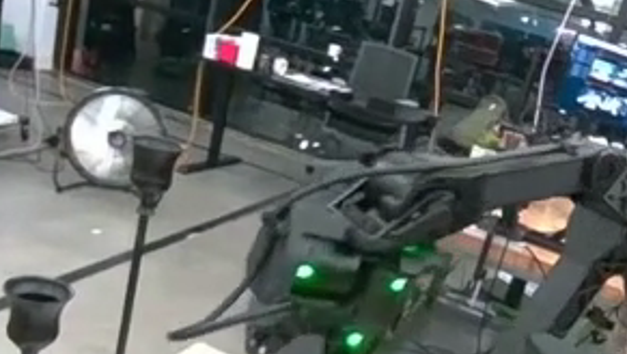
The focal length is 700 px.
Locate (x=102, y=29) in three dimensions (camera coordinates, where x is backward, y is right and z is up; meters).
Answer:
(-4.932, -1.410, 0.979)

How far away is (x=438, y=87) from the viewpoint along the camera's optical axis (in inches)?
164.56

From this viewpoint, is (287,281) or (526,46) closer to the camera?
(287,281)

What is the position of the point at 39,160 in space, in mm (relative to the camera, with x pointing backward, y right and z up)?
(-4236, -1594, 83)

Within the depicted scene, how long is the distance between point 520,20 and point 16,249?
286.7 cm

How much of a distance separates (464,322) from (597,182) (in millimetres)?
2422

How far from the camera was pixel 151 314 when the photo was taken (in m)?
2.745

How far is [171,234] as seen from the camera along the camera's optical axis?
3588mm

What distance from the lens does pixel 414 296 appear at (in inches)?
22.31

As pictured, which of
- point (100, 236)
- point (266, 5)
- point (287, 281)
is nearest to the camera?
point (287, 281)

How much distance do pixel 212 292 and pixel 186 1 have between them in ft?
7.752

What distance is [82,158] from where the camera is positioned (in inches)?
151.88

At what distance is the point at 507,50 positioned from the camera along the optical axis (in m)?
4.004

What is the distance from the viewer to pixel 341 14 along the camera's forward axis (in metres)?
4.384

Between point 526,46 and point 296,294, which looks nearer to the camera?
point 296,294

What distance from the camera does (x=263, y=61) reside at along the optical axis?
450.5 cm

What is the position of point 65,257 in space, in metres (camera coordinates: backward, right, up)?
(-3.089, -1.070, -0.357)

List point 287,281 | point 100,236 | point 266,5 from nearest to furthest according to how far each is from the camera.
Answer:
point 287,281, point 100,236, point 266,5

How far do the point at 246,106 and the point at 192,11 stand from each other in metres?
0.688

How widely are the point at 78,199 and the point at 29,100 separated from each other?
124.4 cm

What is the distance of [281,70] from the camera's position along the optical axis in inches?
175.38

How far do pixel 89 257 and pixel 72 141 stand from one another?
0.938 meters

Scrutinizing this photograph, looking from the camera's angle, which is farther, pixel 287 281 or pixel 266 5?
pixel 266 5
